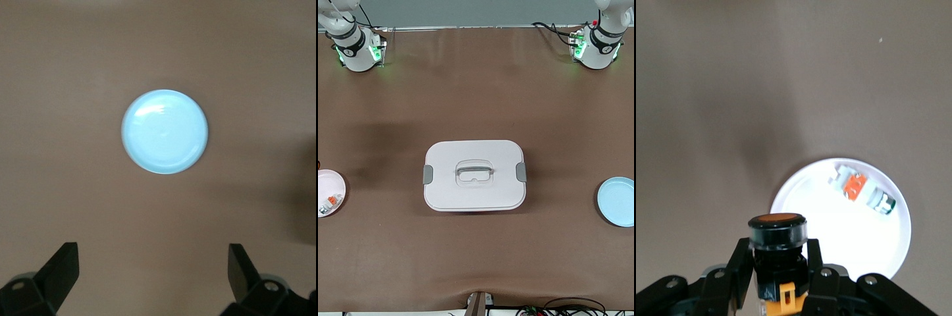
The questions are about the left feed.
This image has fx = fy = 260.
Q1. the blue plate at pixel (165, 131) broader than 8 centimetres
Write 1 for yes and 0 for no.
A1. 1

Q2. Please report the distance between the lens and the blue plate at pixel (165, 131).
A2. ~57.7 centimetres.

